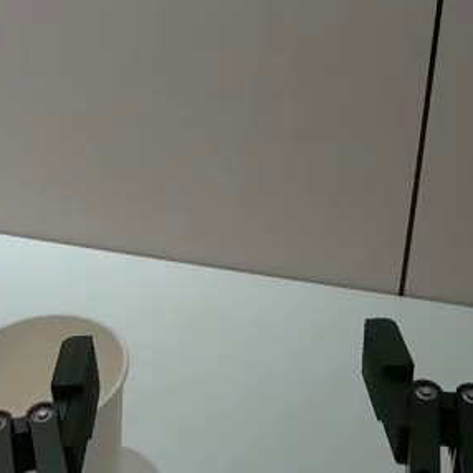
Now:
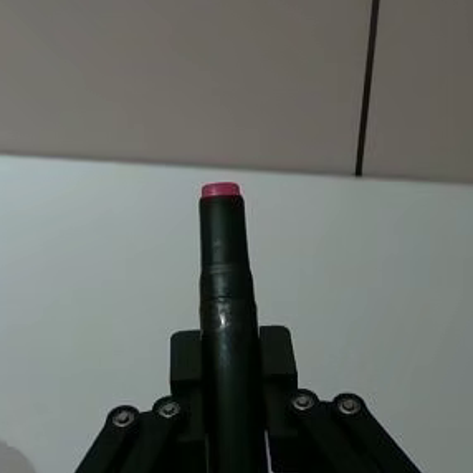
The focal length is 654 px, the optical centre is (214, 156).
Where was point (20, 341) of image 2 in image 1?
[142, 395]
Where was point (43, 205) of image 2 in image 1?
[158, 300]
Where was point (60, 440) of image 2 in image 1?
[171, 467]
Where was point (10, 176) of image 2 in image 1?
[132, 275]
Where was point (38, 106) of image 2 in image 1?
[159, 224]
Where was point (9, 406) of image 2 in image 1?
[134, 439]
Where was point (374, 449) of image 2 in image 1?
on the gripper
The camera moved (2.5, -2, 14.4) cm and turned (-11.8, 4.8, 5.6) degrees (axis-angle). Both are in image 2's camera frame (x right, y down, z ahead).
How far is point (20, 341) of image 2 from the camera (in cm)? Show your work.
Match in image 1: (142, 395)
Lens distortion: small
Corrected for the turn = (142, 395) rotated by (11.8, -4.8, -5.6) degrees = (107, 261)
Disparity in x = 107 - 20 = 87 px
Pixels from centre = 107 - 214 = -107 px
Depth = (focal length · move right - pixels from centre · move ahead) / disparity = (654 · 2.5 - (-107) · 14.4) / 87 = (1635 - (-1540.8)) / 87 = 3175.8 / 87 = 36.5 cm
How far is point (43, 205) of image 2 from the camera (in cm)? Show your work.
Match in image 1: (158, 300)
Lens distortion: small
Corrected for the turn = (158, 300) rotated by (11.8, -4.8, -5.6) degrees = (112, 171)
Disparity in x = 112 - 43 = 69 px
Pixels from centre = 112 - 214 = -102 px
Depth = (focal length · move right - pixels from centre · move ahead) / disparity = (654 · 2.5 - (-102) · 14.4) / 69 = (1635 - (-1468.8)) / 69 = 3103.8 / 69 = 45.0 cm
